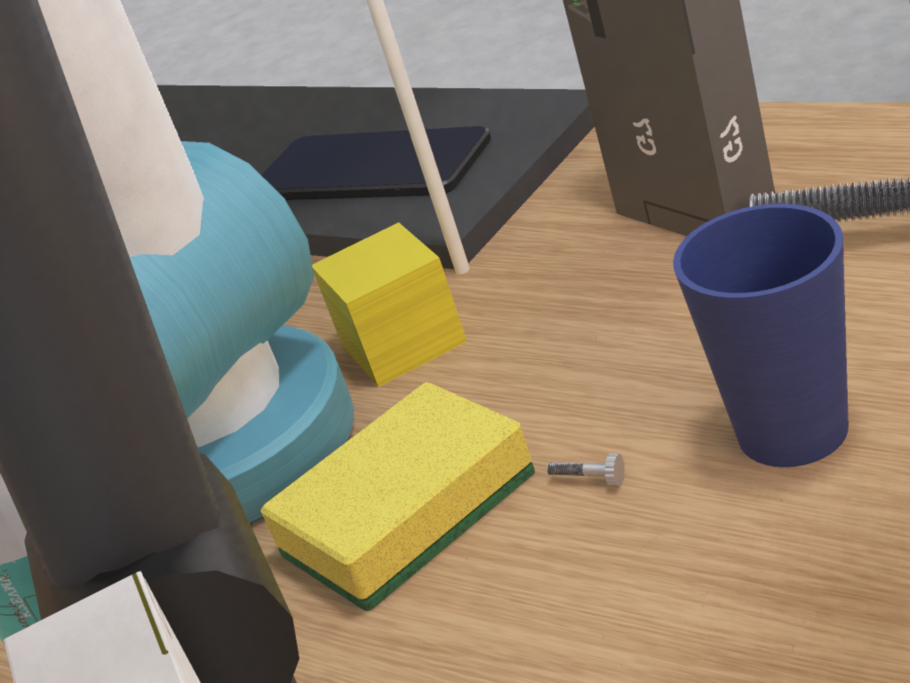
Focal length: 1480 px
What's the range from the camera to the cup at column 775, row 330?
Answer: 22.8 in.
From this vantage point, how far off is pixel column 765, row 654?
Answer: 21.6 in.
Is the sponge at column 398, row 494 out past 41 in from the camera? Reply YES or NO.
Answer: NO.
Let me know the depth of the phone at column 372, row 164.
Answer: 36.6 in.
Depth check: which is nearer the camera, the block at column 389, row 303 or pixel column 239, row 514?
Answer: Pixel column 239, row 514.
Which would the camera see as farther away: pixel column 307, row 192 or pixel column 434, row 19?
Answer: Pixel column 434, row 19.
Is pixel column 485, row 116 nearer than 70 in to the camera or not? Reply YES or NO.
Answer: YES.
